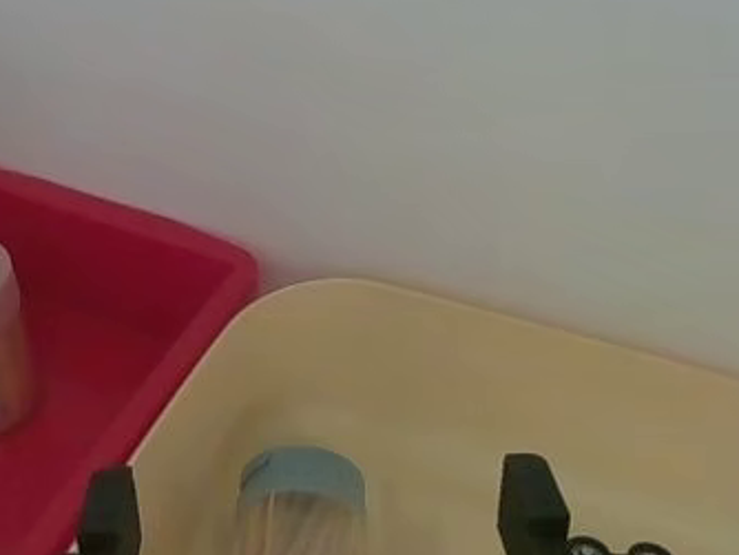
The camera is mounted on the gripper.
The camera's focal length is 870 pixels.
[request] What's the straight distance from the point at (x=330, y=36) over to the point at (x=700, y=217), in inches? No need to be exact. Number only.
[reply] 6
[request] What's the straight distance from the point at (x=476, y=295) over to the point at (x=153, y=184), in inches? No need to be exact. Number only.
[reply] 6
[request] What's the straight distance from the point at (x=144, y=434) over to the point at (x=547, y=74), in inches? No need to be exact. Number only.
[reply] 7
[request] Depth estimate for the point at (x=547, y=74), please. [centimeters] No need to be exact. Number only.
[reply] 30
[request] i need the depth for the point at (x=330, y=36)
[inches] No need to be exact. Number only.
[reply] 12
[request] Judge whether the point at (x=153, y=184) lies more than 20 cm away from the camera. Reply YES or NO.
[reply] YES
